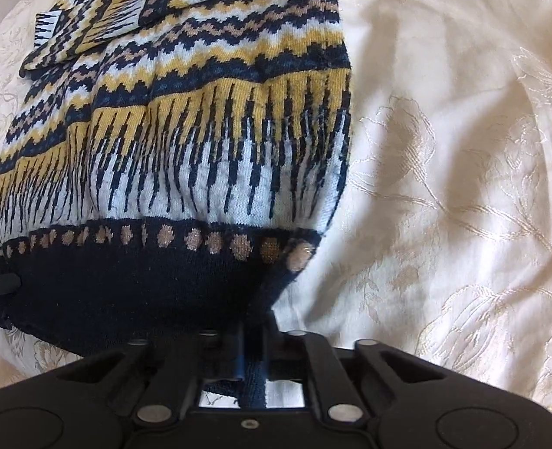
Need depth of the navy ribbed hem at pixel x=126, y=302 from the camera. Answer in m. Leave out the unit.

0.164

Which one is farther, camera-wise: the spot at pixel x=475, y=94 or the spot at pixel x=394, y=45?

spot at pixel x=394, y=45

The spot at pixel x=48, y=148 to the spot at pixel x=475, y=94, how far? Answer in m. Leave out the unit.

0.332

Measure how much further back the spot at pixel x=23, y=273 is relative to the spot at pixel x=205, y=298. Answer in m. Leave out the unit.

0.053

